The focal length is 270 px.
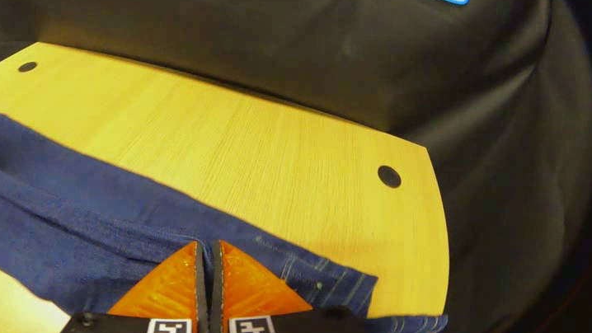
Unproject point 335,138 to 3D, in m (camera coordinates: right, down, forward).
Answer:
(0.081, -0.062, 0.533)

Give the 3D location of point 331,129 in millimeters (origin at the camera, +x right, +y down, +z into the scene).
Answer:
(76, -82, 546)

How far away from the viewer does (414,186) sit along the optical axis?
509mm

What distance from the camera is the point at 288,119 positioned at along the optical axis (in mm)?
525

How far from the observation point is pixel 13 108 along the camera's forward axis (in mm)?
264

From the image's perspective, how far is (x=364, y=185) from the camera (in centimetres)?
46.6

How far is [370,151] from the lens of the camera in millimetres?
540

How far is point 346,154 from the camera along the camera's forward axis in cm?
50.8

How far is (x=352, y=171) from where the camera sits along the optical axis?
1.580ft

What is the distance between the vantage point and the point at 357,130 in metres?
0.577
